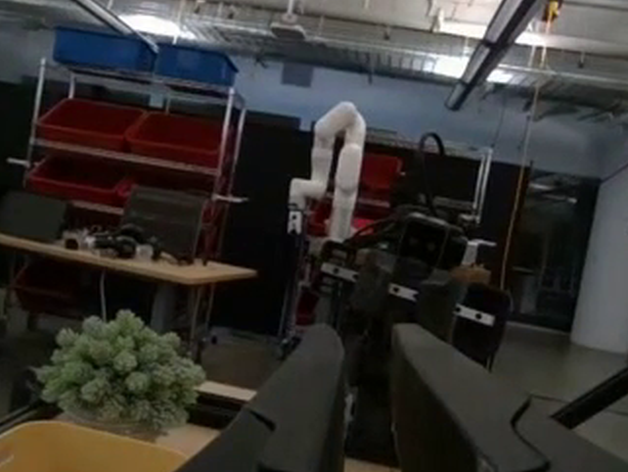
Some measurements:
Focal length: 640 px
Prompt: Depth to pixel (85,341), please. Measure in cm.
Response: 59.6

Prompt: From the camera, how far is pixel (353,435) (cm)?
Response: 76.0

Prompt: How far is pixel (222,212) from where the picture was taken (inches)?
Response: 139.1

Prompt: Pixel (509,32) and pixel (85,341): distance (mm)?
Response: 3160

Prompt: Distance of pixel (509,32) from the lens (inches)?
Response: 129.1

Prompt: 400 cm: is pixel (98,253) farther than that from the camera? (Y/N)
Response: N

